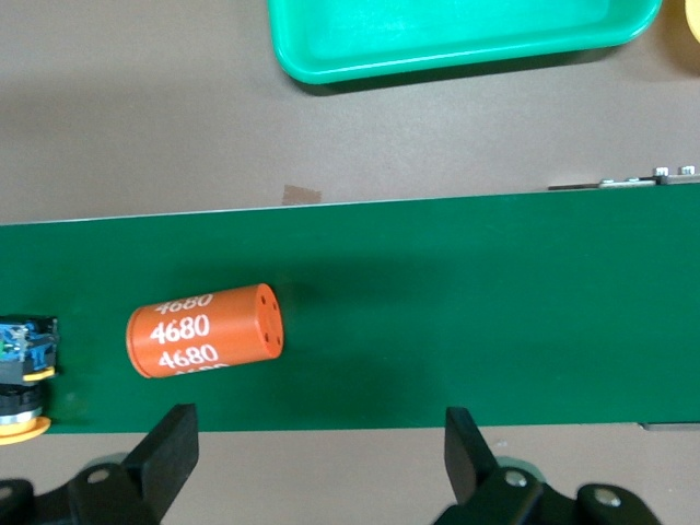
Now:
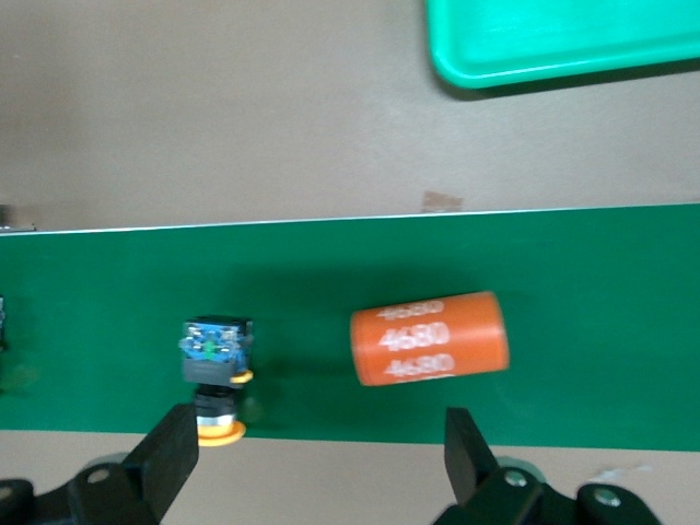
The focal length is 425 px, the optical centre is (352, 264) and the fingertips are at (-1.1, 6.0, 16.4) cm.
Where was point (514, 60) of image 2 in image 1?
[360, 56]
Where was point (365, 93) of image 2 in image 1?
[221, 87]
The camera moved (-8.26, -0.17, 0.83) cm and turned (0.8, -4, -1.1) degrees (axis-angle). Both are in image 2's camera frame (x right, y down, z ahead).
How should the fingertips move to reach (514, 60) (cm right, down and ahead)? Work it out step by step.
In image 1: (360, 56)
Lens distortion: small
With the camera's turn undone = (360, 56) rotated by (-0.8, 4, 1.1) degrees = (394, 63)
Parallax in x = 394 - 514 = -120 px
Pixels from centre = 394 - 352 = 42 px
Depth = (focal length * move right - pixels from centre * move ahead) / parallax = (425 * (-8.26) - 42 * 0.83) / (-120) = (-3510.5 - 34.86) / (-120) = -3545.36 / (-120) = 29.5 cm
Right of the camera ~ 11.4 cm
Down from the camera ~ -14.3 cm
Offset = (right, down, depth) - fingertips = (11.4, -14.3, 29.5) - (-1.1, 6.0, 16.4) = (12.5, -20.3, 13.1) cm
Would closing now pinch that exact spot? no
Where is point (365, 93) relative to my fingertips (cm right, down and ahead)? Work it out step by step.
In image 1: (221, 87)
Lens distortion: small
With the camera's turn undone = (221, 87) rotated by (-0.8, 4, 1.1) degrees = (257, 95)
Parallax in x = 257 - 365 = -108 px
Pixels from centre = 257 - 352 = -95 px
Depth = (focal length * move right - pixels from centre * move ahead) / parallax = (425 * (-8.26) - (-95) * 0.83) / (-108) = (-3510.5 - (-78.85)) / (-108) = -3431.65 / (-108) = 31.8 cm
Right of the camera = (x - centre x) * depth / focal length = (365 - 352) * 31.8 / 425 = 1.0 cm
Down from the camera = (y - centre y) * depth / focal length = (93 - 264) * 31.8 / 425 = -12.8 cm
Offset = (right, down, depth) - fingertips = (1.0, -12.8, 31.8) - (-1.1, 6.0, 16.4) = (2.1, -18.8, 15.4) cm
Would closing now pinch that exact spot? no
